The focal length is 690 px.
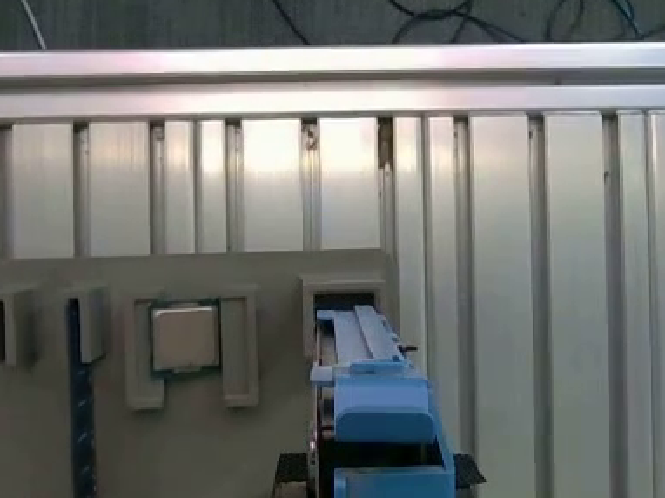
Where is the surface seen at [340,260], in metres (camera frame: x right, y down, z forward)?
(0.004, 0.006, 0.354)

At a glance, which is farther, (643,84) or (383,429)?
(643,84)

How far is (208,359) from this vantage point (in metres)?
0.35

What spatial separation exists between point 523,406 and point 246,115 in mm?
211

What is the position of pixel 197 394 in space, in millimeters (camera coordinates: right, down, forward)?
(-68, 73, 352)

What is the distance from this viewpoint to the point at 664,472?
37.0 cm

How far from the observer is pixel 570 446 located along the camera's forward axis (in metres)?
0.37

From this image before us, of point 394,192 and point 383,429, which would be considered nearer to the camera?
point 383,429

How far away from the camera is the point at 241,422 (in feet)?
1.16

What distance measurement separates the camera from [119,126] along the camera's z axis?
0.36 m

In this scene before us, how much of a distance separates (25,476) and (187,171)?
0.576 ft

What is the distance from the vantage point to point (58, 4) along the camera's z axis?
1182mm

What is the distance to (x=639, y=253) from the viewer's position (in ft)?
1.21

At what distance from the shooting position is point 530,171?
14.43 inches

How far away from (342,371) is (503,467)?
0.838 feet

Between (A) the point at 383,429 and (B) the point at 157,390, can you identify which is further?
(B) the point at 157,390

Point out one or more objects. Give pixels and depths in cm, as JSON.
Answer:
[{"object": "grey fixture plate", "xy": [194, 465], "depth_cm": 35.3}, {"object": "processor chip", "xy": [187, 336], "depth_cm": 34.4}]

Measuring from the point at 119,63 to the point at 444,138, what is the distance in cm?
17.5
